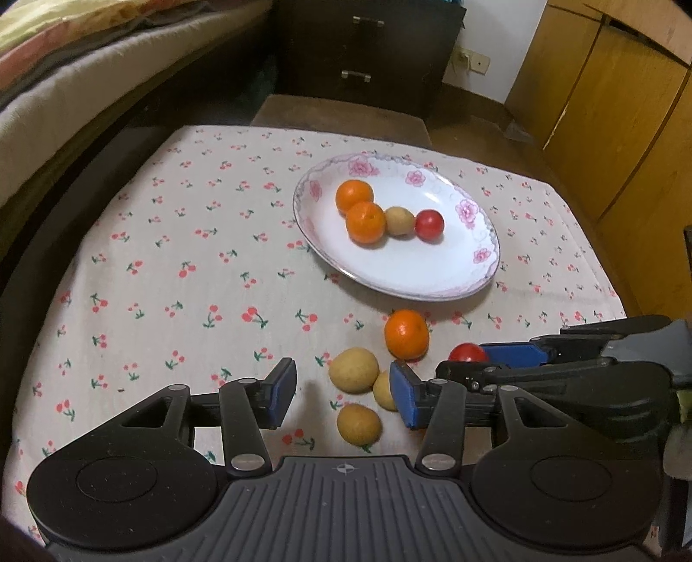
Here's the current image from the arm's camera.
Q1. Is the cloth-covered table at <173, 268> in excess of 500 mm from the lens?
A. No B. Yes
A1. A

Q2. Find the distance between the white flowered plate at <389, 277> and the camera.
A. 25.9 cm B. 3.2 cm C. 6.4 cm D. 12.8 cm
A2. A

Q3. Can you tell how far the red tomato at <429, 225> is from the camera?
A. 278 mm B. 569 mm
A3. A

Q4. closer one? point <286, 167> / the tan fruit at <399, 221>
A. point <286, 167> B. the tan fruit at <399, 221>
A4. B

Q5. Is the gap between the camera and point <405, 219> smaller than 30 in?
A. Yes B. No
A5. A

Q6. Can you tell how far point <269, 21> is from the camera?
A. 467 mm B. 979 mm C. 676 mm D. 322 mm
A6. C

